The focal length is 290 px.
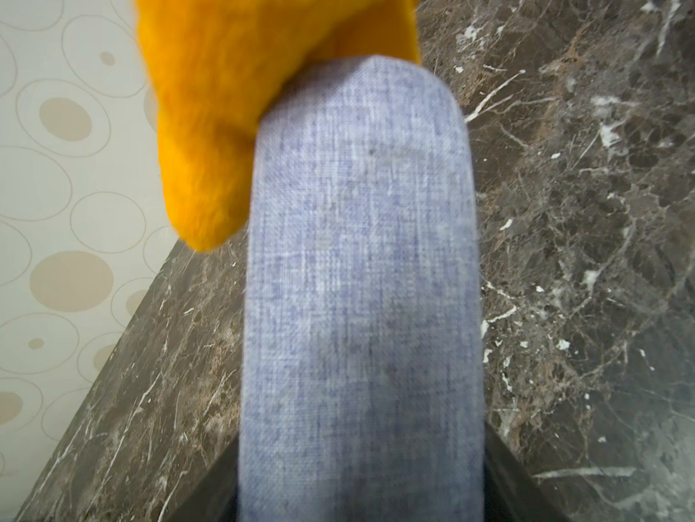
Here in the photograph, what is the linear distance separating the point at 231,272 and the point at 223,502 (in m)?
0.372

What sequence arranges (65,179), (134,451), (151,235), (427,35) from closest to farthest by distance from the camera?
(427,35), (134,451), (65,179), (151,235)

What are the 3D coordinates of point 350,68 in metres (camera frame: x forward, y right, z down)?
(0.073, 0.001, -0.045)

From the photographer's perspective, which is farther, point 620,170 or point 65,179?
point 65,179

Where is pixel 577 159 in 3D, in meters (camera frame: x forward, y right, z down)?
(0.191, 0.158, -0.065)

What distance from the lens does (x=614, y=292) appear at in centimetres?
15.4

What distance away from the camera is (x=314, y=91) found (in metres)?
0.073

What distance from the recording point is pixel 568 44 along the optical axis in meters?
0.227

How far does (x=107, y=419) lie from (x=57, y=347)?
0.185 metres

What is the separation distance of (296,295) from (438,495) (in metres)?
0.053

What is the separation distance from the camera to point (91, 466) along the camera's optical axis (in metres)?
0.445

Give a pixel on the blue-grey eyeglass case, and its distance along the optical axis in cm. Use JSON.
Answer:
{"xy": [360, 271], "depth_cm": 6.8}

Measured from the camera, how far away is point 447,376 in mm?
68

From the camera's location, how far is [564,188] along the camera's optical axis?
190 mm

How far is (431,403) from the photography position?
67mm

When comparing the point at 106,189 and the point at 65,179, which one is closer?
the point at 65,179

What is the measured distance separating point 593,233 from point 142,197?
0.671m

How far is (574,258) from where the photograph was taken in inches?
6.76
